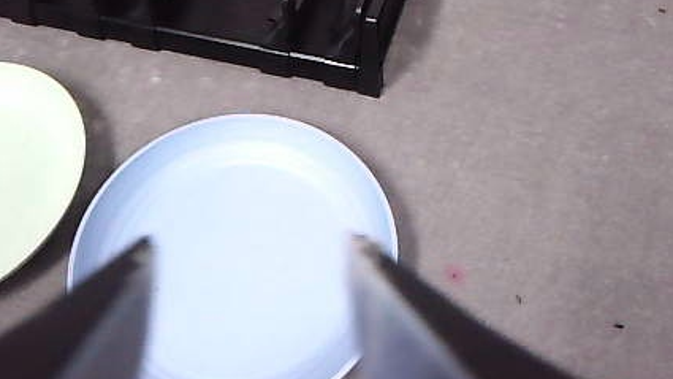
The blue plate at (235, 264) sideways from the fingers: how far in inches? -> 0.7 inches left
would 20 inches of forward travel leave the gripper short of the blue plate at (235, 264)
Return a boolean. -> false
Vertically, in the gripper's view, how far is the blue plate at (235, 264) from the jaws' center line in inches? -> 7.0 inches down
